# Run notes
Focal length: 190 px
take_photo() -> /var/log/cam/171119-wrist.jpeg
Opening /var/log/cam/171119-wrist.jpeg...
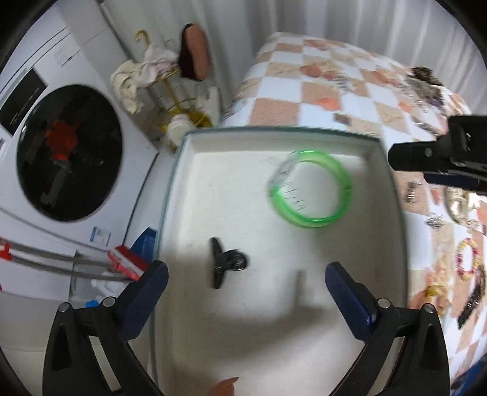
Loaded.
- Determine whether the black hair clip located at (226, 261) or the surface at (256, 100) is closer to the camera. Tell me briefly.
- The black hair clip located at (226, 261), I think.
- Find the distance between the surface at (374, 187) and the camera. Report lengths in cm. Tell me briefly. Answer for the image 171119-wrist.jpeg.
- Around 16.5 centimeters.
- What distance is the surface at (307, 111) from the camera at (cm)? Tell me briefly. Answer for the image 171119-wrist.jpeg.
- Looks like 21.6 centimeters.
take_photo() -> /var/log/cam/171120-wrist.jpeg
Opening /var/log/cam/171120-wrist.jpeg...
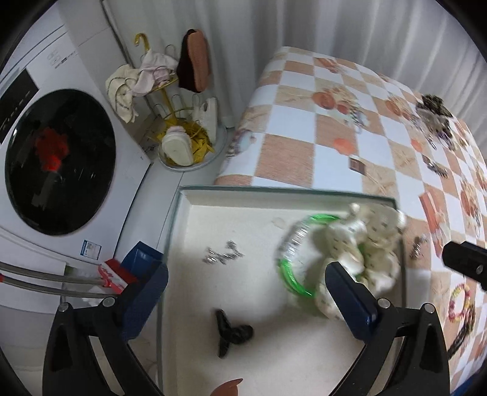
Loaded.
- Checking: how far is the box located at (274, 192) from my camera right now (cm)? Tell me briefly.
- 15.5 centimeters.
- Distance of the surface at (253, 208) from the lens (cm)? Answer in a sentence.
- It's 18.1 centimeters away.
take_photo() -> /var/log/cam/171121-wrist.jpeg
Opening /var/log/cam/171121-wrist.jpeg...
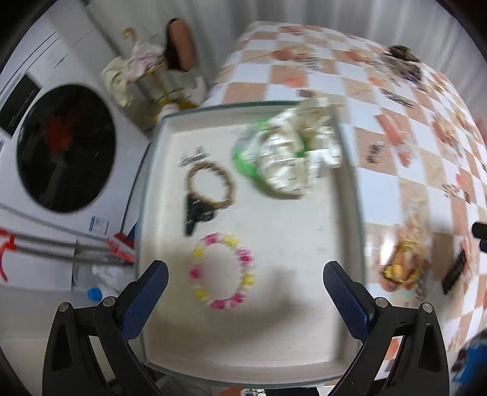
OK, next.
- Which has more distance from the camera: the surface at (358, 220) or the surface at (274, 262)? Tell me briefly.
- the surface at (274, 262)
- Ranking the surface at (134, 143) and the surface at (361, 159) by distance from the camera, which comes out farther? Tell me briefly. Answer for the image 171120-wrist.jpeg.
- the surface at (134, 143)
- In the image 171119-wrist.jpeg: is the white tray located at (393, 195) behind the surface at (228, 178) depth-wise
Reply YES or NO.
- NO
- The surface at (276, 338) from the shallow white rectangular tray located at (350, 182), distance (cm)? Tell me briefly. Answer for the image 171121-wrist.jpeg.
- Just about 16.5 centimeters.
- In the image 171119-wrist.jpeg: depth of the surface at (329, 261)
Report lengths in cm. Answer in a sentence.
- The surface at (329, 261) sits about 14.8 centimeters away.
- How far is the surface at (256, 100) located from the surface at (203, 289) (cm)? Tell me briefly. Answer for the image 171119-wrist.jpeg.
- About 24.3 centimeters apart.
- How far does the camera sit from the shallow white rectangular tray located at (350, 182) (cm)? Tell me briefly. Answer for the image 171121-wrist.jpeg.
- 15.8 centimeters or so.
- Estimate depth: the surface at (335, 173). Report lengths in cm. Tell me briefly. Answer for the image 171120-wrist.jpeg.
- 19.6 centimeters or so.
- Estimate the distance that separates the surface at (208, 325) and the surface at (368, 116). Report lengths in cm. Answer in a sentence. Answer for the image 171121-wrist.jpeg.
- It comes to 33.8 centimeters.
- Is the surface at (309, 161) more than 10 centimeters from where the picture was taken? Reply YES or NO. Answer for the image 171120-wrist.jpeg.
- YES
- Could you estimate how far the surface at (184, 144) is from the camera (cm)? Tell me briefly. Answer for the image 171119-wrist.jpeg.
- 17.7 centimeters or so.
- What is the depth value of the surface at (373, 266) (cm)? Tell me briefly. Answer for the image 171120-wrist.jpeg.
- About 12.3 centimeters from the camera.
